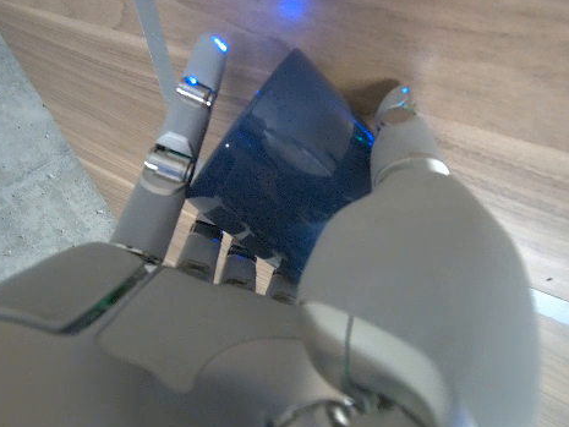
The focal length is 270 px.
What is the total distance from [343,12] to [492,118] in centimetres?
7.2

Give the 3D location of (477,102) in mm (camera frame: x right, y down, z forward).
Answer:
(78, -41, 108)

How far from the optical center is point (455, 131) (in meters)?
0.12

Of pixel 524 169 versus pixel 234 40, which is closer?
pixel 524 169

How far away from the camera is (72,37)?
19.3cm

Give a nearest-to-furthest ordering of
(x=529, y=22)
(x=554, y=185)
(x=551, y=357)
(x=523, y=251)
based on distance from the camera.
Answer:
(x=529, y=22) → (x=554, y=185) → (x=523, y=251) → (x=551, y=357)

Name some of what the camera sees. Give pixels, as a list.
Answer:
- dark blue cup (277,176)

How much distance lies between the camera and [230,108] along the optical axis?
16.5 cm

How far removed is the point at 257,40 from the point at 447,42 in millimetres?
83

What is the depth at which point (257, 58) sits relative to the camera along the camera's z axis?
0.14 metres

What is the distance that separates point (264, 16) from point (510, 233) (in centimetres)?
15.2

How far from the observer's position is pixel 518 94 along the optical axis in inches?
3.97

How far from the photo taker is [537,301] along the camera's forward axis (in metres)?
0.14

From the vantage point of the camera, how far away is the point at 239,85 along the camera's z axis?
15.4cm

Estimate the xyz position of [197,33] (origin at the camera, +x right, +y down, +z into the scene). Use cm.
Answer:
(-4.6, -8.8, 14.7)

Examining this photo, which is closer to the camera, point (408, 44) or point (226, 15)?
point (408, 44)

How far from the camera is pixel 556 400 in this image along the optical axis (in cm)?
18.2

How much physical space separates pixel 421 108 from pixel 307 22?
61 millimetres
